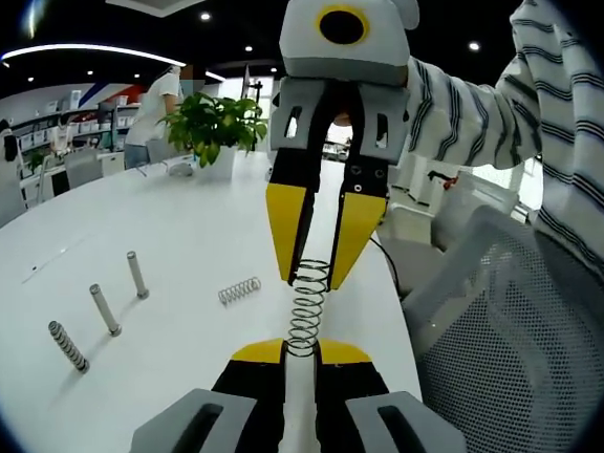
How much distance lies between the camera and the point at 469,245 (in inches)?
8.11

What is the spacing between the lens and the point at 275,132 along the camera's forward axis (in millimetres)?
120

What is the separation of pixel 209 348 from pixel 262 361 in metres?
0.128

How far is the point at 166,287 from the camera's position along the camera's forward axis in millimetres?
231

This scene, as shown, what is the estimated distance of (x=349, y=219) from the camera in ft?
0.330

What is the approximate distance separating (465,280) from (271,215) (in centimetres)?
23.4

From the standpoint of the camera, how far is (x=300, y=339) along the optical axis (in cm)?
11.6

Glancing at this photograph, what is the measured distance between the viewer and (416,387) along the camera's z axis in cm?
14.5

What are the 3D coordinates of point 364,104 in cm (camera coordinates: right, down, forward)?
(3.7, -7.4, 11.6)

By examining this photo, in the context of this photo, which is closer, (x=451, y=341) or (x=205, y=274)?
(x=451, y=341)

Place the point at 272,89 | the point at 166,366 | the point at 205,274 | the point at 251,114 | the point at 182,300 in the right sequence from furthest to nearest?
the point at 272,89 → the point at 251,114 → the point at 205,274 → the point at 182,300 → the point at 166,366

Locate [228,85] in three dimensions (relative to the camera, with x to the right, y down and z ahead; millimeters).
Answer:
(-1941, -3738, 4772)

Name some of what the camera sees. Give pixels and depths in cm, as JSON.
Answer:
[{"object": "loose spring", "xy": [238, 289], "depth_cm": 24.5}]

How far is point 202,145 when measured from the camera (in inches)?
24.74

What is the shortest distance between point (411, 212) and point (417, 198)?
3.419m

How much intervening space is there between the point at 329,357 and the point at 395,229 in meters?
1.255

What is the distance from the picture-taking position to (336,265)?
0.099 metres
